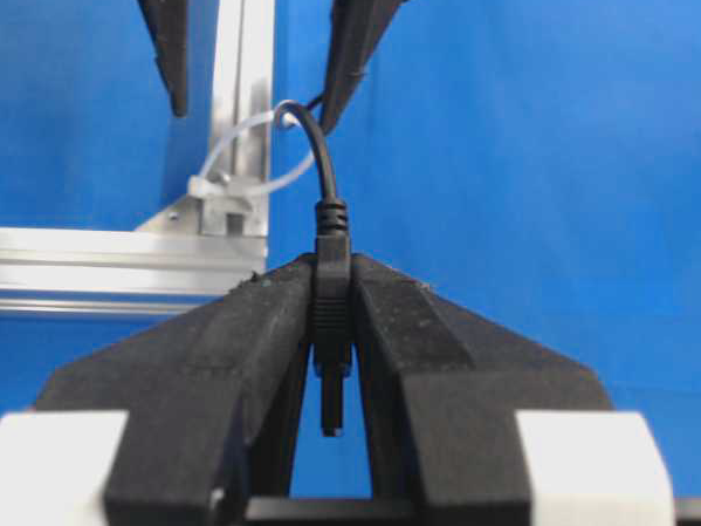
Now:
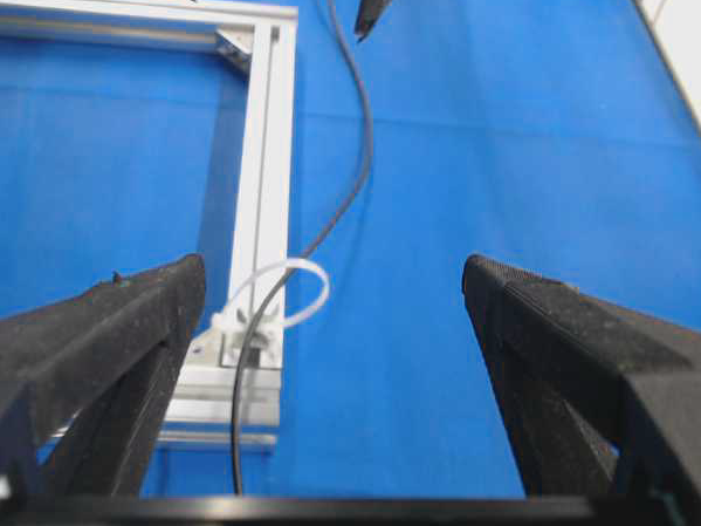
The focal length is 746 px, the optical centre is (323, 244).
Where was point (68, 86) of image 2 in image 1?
out of view
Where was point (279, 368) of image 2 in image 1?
[264, 236]
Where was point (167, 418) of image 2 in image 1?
[143, 291]
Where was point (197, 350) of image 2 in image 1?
[174, 218]
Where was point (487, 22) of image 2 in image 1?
out of view
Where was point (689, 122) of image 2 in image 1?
out of view
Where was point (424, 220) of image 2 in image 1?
[423, 72]
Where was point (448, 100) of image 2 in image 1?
out of view
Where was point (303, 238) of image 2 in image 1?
[290, 92]
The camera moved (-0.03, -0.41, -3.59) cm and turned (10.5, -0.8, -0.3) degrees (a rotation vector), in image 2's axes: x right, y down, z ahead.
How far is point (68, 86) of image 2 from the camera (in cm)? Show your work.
Match in image 1: out of view, so can't triangulate
Depth ≈ 52.3 cm
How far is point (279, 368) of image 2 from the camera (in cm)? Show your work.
Match in image 1: (264, 236)
Lens distortion: small
With the camera's turn undone = (264, 236) rotated by (-10.5, 0.8, 0.3) degrees = (273, 374)
Disparity in x = 273 − 279 = -6 px, too small to triangulate
Depth ≈ 35.7 cm
